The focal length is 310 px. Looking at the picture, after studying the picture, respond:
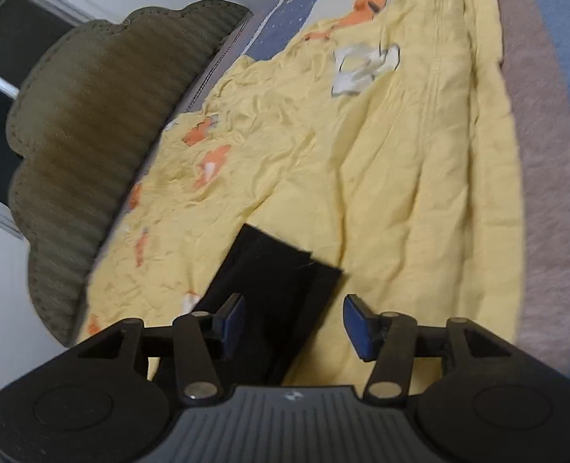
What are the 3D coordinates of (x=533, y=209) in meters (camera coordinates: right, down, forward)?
(0.136, -0.012, 0.133)

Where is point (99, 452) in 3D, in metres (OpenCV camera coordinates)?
(-0.032, 0.037, 0.036)

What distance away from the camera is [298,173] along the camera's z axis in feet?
0.842

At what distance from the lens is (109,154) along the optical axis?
4.168 ft

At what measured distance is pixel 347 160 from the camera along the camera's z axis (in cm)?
22.6

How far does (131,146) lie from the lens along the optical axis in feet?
4.388

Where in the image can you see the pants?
(274, 276)

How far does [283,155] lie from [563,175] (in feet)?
0.764

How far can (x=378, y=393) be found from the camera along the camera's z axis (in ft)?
0.182

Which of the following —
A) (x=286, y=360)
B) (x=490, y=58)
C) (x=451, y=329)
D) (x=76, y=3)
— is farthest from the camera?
(x=76, y=3)

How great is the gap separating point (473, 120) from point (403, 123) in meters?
0.052

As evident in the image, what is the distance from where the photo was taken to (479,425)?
4.2 cm

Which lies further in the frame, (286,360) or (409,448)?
(286,360)

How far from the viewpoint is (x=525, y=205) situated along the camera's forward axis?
137 mm

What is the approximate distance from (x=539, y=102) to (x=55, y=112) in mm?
1600

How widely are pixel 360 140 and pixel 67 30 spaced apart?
1742mm

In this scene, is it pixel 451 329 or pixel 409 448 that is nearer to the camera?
pixel 409 448

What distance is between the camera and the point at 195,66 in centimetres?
152.2
